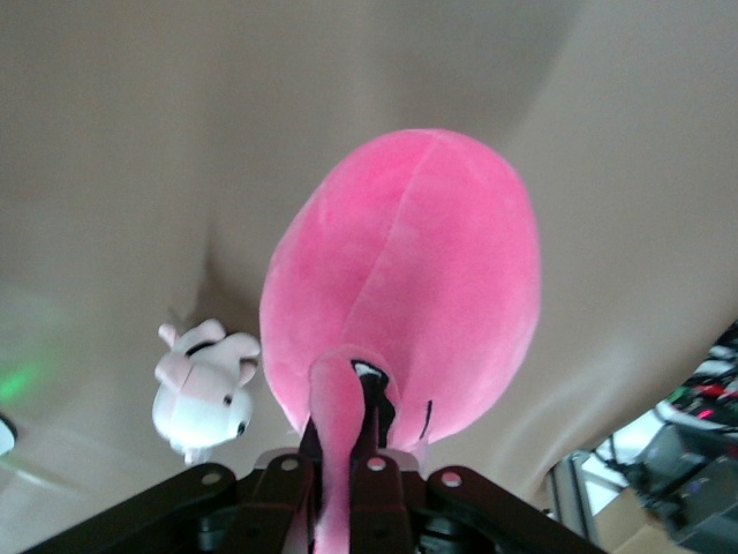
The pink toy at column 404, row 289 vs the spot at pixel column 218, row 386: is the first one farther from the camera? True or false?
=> False
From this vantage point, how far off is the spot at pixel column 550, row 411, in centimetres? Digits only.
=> 59.7
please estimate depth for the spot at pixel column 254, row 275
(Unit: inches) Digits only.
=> 22.9
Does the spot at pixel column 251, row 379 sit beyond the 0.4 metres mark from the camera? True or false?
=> True
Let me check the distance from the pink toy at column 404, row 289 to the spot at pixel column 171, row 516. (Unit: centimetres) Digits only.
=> 10.8
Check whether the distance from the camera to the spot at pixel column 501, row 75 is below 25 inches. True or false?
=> True
